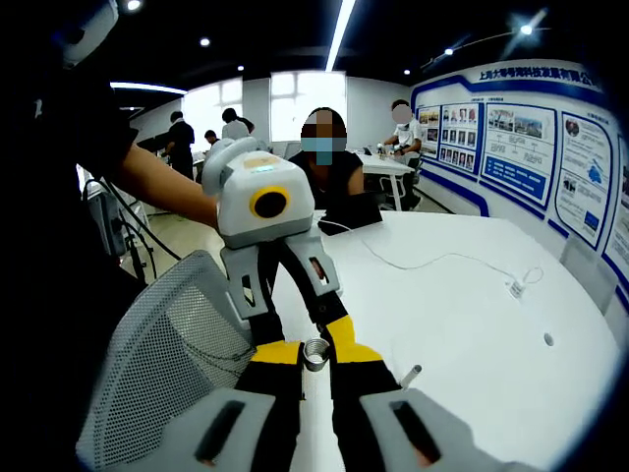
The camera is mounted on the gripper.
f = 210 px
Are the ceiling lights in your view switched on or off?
Switched on

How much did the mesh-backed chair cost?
I can't tell the chair's price from this photo.

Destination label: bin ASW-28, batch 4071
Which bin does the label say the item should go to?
Bin ASW-28

Point (453, 127) is how far from the camera? No need to be exact.
approx. 2.4 m

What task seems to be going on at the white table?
Gripping a small metal coil

Say whether the spring at pixel (314, 352) is located less than 0.055 m from the camera that shot this.
no

